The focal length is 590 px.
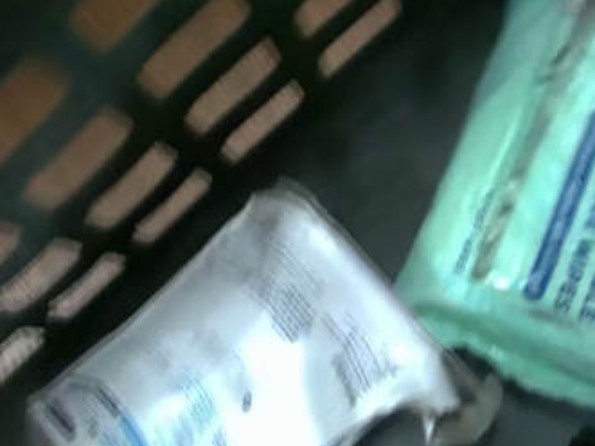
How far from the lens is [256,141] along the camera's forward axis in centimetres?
17.7

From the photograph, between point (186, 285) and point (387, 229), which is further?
point (387, 229)

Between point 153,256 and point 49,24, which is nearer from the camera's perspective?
point 49,24

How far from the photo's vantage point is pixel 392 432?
0.17m

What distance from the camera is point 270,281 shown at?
5.67 inches

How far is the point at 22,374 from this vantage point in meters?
0.19

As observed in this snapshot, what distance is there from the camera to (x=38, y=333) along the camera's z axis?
0.18 metres

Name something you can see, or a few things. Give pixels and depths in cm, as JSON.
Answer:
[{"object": "white printed packet", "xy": [254, 378], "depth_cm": 14.6}]

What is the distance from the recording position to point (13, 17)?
9.5 centimetres

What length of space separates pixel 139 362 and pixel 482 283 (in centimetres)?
9.2

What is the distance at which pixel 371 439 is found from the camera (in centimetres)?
17.3

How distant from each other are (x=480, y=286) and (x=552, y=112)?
47 mm

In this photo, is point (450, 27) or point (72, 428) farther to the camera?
point (450, 27)

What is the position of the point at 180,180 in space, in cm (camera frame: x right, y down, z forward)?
(-3.4, -1.2, 16.6)

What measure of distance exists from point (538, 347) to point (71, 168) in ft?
0.39

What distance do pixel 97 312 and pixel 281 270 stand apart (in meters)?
0.08

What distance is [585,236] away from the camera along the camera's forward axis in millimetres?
144

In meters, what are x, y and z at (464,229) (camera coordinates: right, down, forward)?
(0.042, 0.002, 0.151)
